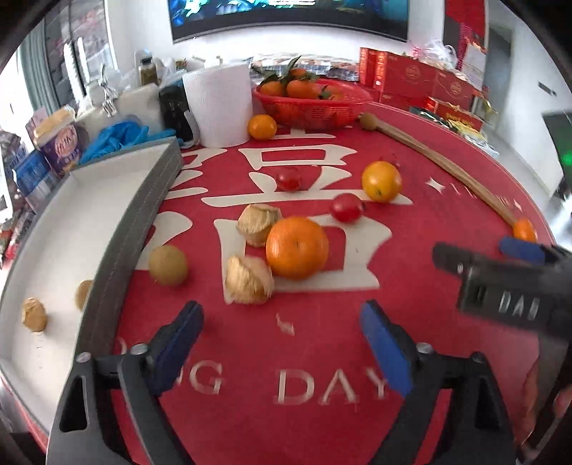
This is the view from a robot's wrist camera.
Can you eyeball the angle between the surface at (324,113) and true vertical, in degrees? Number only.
27

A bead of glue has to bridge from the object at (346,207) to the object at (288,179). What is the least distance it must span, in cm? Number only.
3

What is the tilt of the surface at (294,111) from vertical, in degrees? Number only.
27

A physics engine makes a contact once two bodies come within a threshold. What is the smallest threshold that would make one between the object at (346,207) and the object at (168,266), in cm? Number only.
10

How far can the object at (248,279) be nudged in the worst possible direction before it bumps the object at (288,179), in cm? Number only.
8

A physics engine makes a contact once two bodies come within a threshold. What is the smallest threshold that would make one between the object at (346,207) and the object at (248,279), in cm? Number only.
6

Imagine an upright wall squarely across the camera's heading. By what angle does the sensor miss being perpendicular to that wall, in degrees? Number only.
40

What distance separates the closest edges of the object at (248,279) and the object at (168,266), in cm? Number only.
3

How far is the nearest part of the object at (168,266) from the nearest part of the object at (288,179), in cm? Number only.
9

